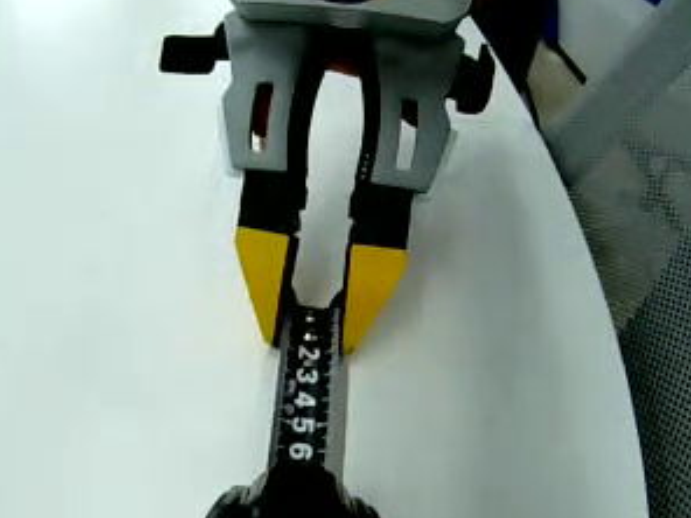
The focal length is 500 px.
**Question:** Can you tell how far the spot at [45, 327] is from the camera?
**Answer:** 19.9 centimetres

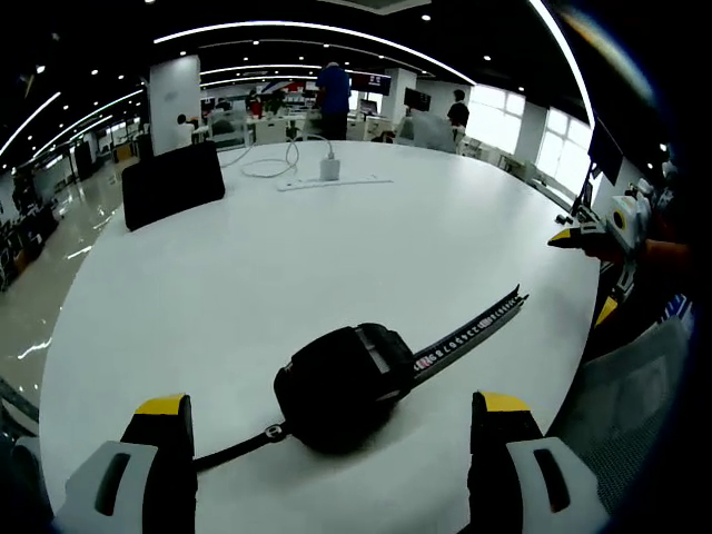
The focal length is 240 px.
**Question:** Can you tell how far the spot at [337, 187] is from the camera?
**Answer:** 49.1 centimetres

